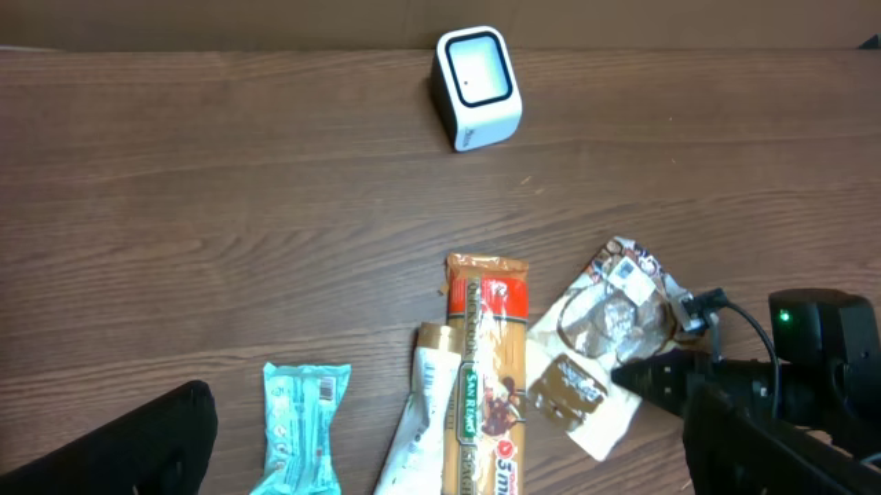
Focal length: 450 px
Viewed upside down, would the package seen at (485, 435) look higher in the photo than the packet seen at (610, 325)?
yes

Someone sees this photo reflected in a mirror. Which half, right or left, should they look at to find the packet seen at (610, 325)?
left

Which way should I push the white cube-shaped scanner to get it closer to the packet seen at (610, 325): left or right, from the camera's view?
right

